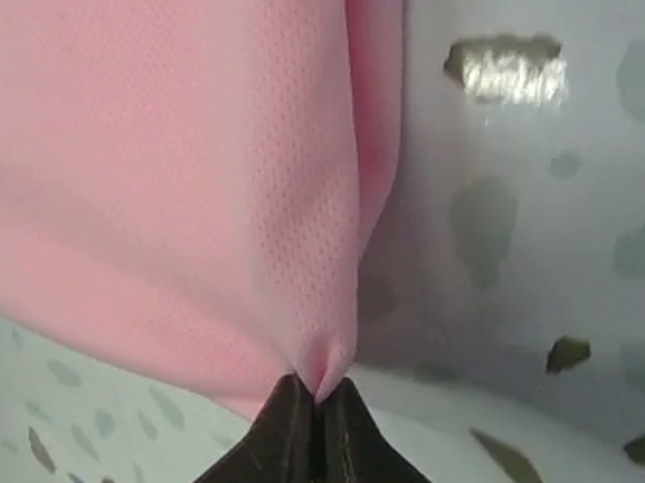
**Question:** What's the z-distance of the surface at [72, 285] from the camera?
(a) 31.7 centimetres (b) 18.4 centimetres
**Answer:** b

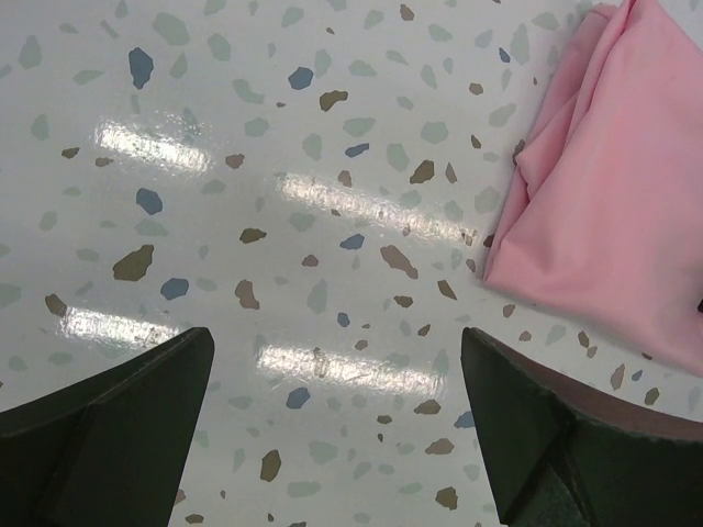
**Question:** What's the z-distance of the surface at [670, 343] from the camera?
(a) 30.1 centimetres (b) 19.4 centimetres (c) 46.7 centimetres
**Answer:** a

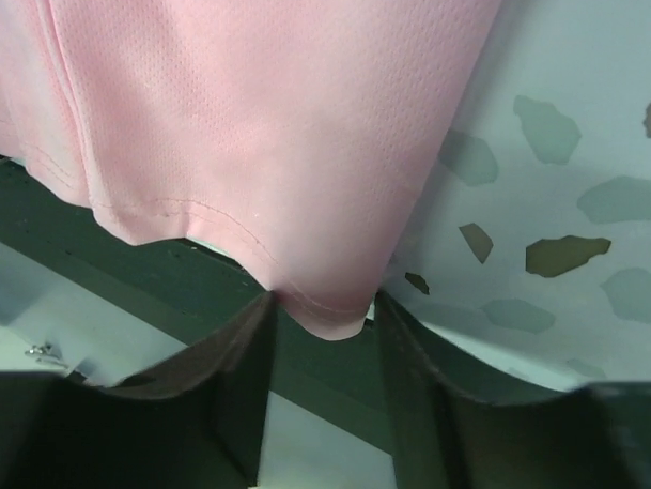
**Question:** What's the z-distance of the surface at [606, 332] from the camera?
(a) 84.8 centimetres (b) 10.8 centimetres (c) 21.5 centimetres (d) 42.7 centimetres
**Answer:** b

